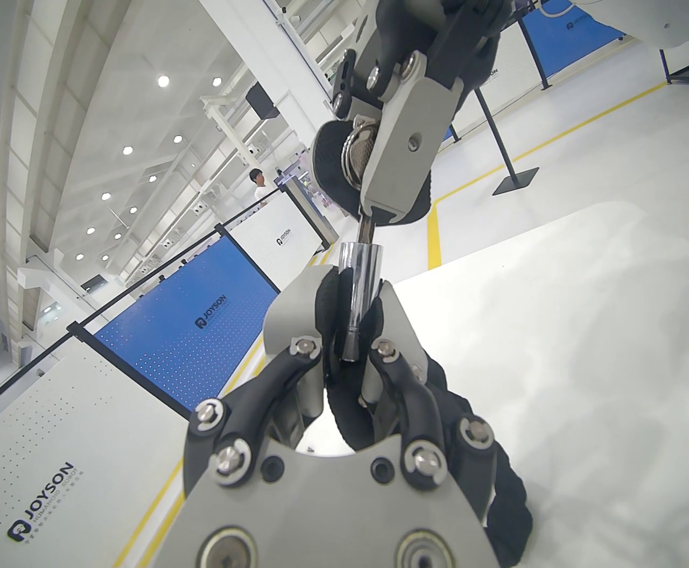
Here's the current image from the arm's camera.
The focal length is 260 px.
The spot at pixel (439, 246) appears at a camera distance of 203 centimetres.
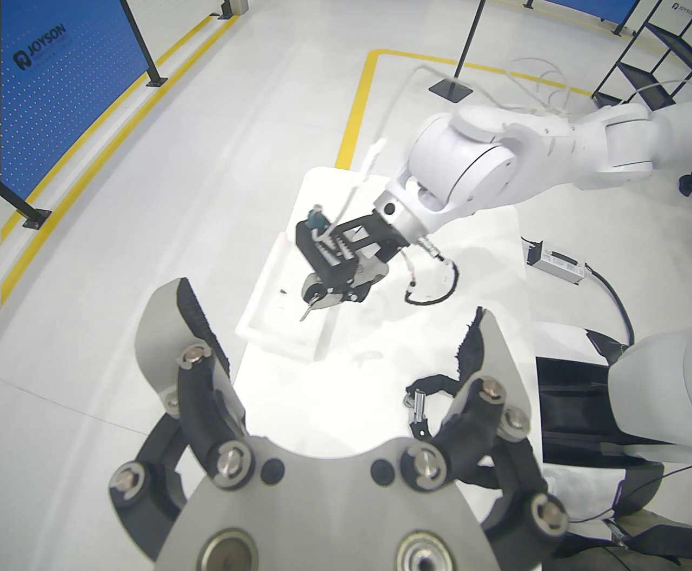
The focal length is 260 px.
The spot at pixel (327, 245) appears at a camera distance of 23 centimetres.
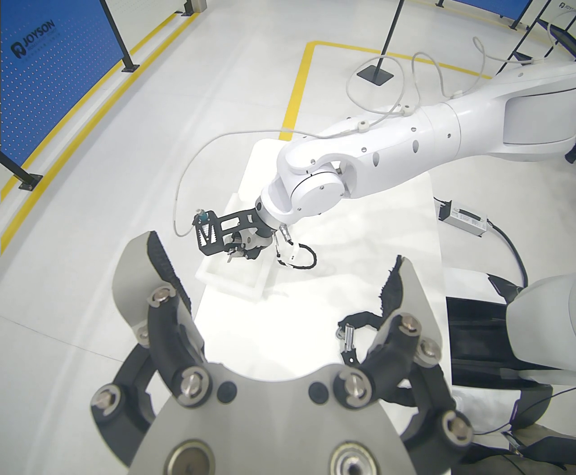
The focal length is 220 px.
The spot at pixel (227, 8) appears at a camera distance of 284 centimetres.
